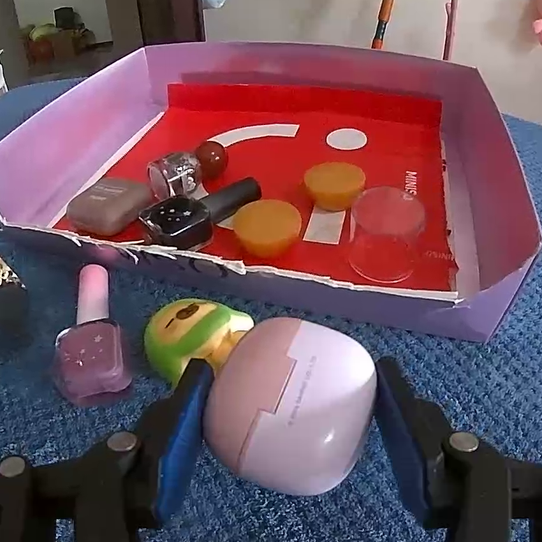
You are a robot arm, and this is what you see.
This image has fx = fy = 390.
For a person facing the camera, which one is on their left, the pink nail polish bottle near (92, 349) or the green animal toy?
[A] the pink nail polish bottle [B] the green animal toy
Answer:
B
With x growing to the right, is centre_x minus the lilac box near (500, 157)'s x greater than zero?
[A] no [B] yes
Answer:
A
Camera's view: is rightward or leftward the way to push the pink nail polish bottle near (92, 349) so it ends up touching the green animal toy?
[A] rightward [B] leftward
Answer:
A
